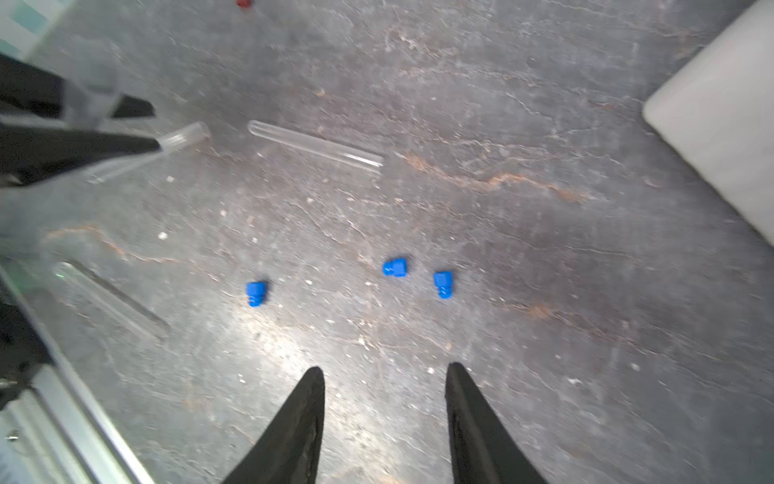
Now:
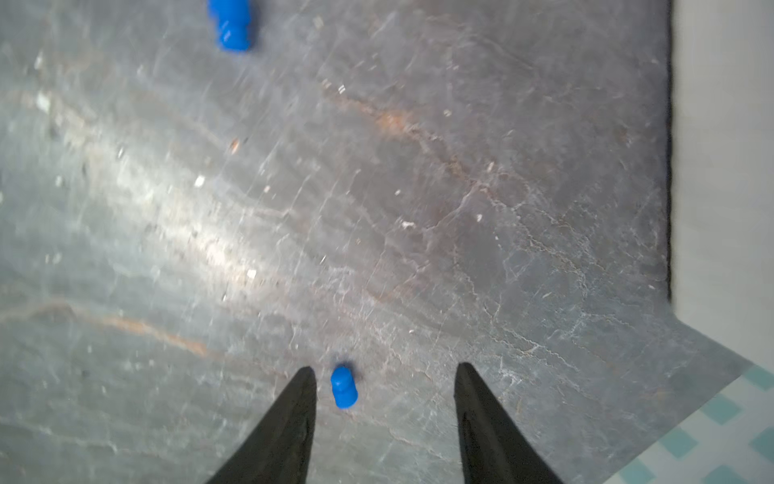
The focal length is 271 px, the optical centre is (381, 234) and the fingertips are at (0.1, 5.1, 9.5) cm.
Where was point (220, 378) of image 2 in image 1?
out of view
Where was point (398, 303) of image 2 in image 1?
[592, 457]
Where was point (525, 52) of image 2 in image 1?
[615, 247]
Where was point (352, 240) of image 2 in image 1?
[534, 400]
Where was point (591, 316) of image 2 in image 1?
out of view
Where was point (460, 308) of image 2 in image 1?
[657, 461]
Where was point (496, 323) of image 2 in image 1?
[711, 479]
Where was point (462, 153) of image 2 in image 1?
[597, 319]
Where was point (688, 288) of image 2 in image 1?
out of view
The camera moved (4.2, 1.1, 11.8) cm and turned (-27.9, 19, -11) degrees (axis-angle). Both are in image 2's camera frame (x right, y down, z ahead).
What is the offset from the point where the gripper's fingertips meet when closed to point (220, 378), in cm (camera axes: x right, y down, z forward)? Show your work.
In image 1: out of view, so can't triangulate
Depth ≈ 17.3 cm
Right of the camera ≈ -10.3 cm
Down from the camera ≈ 8.6 cm
From the fingertips = (right, down, depth) - fingertips = (-10.3, 8.6, 17.3) - (0.1, 5.1, 9.5) = (-10.4, 3.5, 7.8) cm
If I closed now, would that point be between the fingertips? no
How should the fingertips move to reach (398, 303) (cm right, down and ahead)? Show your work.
In image 1: (592, 457)
Lens distortion: small, but non-square pixels can throw off triangulation
Depth ≈ 18.2 cm
Right of the camera ≈ 1.2 cm
Down from the camera ≈ 4.3 cm
From the fingertips = (right, down, depth) - fingertips = (1.2, 4.3, 18.2) - (0.1, 5.1, 9.5) = (1.1, -0.8, 8.7) cm
If I closed now, would that point be between the fingertips? no
